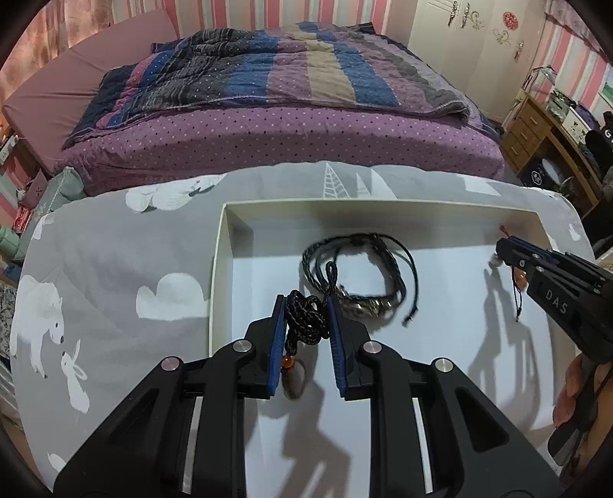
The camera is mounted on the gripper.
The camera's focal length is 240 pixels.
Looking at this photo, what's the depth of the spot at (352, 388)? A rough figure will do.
roughly 2 in
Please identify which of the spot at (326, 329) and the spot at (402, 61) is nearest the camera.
the spot at (326, 329)
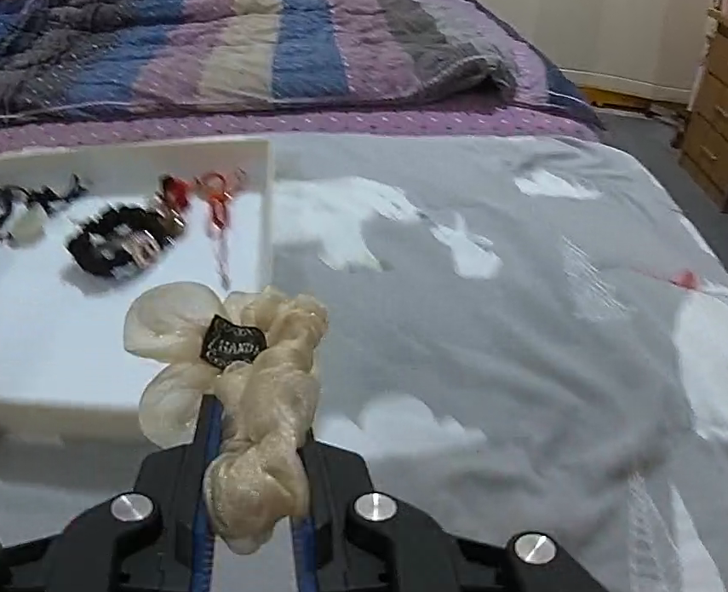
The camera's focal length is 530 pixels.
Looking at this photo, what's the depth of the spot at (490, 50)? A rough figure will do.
roughly 43 in
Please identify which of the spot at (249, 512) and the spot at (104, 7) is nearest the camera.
the spot at (249, 512)
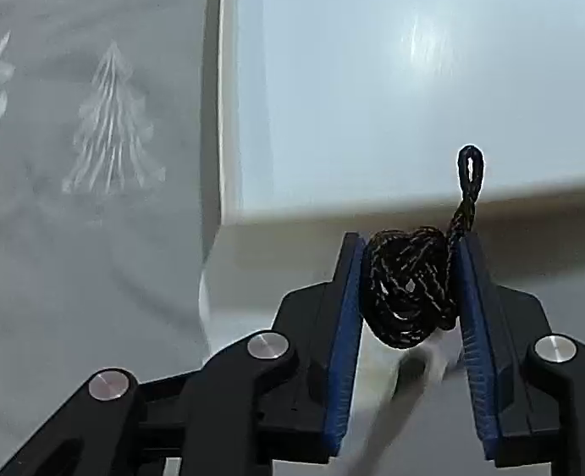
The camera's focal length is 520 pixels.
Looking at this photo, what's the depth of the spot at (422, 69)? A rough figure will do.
roughly 9 in
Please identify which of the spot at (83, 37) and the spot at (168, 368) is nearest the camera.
the spot at (168, 368)
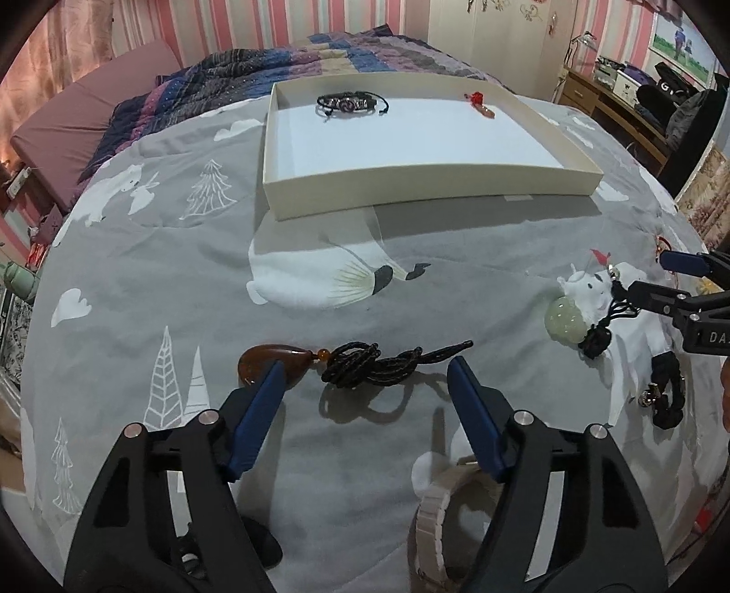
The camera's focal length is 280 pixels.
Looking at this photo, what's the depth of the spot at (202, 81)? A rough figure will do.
roughly 42 in
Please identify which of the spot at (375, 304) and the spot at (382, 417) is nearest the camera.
the spot at (382, 417)
